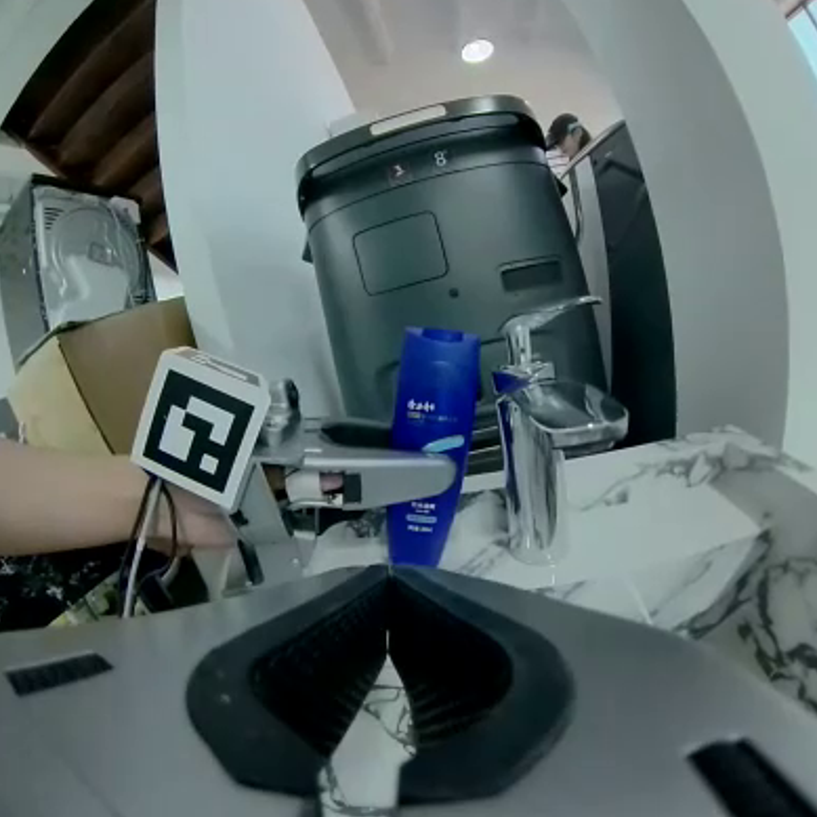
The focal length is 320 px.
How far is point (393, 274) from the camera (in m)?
0.547
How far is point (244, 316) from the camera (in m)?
0.602
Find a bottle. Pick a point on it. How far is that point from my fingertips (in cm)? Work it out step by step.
Where the fingertips would meet: pixel (370, 562), depth ≈ 10.7 cm
Bottle: pixel (435, 435), depth ≈ 19.0 cm
Forward = object depth − fingertip depth = 19.0 − 10.7 = 8.3 cm
Right of the fingertips ≈ 3.4 cm
Down from the fingertips ≈ -3.9 cm
Distance = √(forward² + right² + down²) = √(8.3² + 3.4² + (-3.9)²) = 9.8 cm
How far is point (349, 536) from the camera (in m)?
0.302
